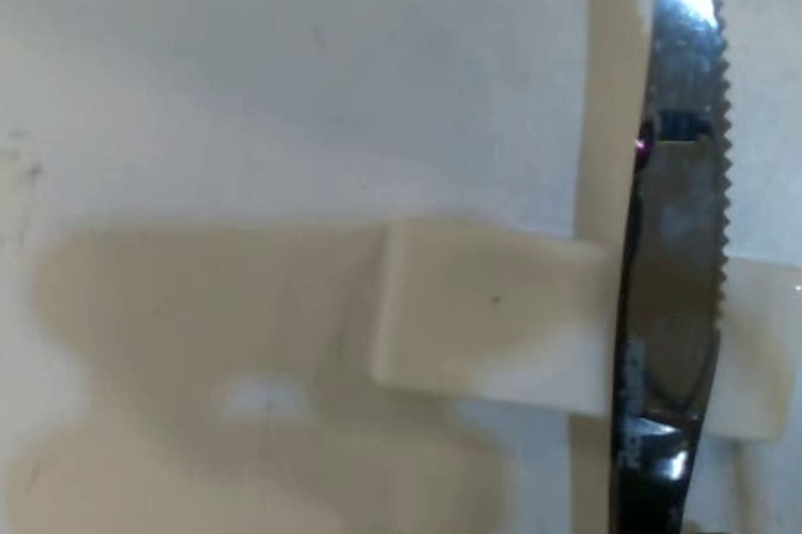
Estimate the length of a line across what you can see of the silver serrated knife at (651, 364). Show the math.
Actual size ~ 1.7 cm
Edges: (616, 362), (714, 369)
Size in the image = sqrt((714 - 616)**2 + (369 - 362)**2) = 98 px
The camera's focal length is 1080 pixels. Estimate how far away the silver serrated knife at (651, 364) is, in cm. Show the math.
Distance from the camera = focal length * actual size / size in the image = 1080 * 1.7 / 98 = 18.7 cm
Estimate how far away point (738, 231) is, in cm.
20.6
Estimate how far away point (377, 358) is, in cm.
20.8
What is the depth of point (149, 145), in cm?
21.7
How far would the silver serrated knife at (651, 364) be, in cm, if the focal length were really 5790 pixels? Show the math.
Distance from the camera = focal length * actual size / size in the image = 5790 * 1.7 / 98 = 100.4 cm
